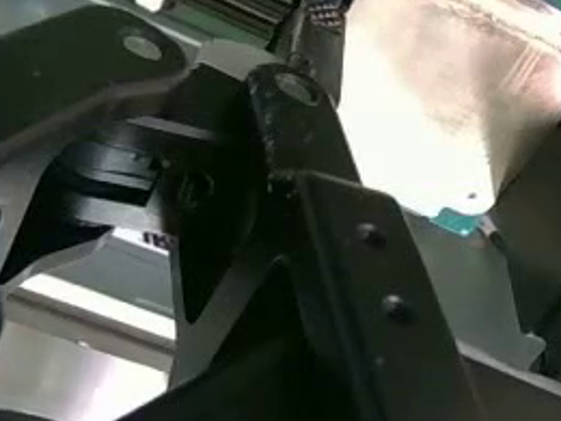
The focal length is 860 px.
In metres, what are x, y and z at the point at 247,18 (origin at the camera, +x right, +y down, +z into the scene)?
(-0.012, -0.073, 0.326)

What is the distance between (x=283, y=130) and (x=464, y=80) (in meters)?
0.05

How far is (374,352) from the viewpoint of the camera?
0.238 feet

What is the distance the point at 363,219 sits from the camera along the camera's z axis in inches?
3.45

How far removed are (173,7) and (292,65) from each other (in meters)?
0.22

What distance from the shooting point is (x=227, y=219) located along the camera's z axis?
0.11 meters

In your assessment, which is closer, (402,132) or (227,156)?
(227,156)

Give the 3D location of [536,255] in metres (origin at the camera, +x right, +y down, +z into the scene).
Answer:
(0.040, 0.007, 0.132)

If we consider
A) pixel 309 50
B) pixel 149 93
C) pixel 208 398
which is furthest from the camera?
pixel 309 50

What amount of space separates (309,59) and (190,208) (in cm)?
3.0

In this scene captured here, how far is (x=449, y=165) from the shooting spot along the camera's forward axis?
147 millimetres

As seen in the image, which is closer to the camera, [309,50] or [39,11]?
[309,50]

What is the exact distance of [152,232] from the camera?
0.368 ft

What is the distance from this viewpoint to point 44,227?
107mm

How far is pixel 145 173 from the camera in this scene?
10.7cm

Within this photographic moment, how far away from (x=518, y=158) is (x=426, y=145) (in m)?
0.02

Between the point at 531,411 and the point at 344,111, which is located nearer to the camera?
the point at 531,411

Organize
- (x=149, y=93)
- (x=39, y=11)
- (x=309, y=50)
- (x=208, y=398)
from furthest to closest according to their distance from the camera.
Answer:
(x=39, y=11) → (x=309, y=50) → (x=149, y=93) → (x=208, y=398)

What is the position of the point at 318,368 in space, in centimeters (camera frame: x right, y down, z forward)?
(0.3, 1.4, 7.6)

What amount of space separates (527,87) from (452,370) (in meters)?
0.08

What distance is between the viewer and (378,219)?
0.09m

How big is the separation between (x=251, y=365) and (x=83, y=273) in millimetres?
152

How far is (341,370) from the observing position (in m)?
0.07
